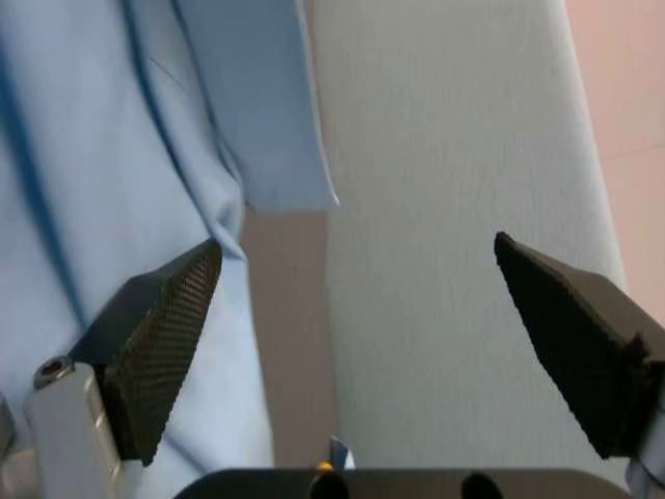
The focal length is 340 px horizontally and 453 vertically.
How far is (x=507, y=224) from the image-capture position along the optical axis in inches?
16.87

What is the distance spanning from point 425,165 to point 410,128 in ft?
0.162

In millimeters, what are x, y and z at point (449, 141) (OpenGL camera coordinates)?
(168, 114, -468)

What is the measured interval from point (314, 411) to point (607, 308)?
1.093 ft

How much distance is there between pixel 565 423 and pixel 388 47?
1.465ft

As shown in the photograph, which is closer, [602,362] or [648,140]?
[602,362]

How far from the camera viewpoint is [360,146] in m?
0.511

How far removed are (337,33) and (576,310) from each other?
1.810 ft

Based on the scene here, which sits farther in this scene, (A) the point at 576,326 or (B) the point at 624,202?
(B) the point at 624,202

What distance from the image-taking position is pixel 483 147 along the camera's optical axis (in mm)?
453

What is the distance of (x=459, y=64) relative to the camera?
0.482 metres

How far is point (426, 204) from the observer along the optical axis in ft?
1.524

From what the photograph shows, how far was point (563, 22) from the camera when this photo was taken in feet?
1.531

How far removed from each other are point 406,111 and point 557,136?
0.197 meters

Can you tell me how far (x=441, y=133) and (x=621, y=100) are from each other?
0.289 m

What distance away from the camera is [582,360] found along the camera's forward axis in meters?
0.081

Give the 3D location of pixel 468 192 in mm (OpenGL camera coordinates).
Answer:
(186, 58, -449)

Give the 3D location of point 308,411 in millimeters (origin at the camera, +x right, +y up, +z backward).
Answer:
(-22, -129, -362)

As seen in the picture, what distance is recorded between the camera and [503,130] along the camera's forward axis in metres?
0.449

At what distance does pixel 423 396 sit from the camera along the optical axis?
42.6cm
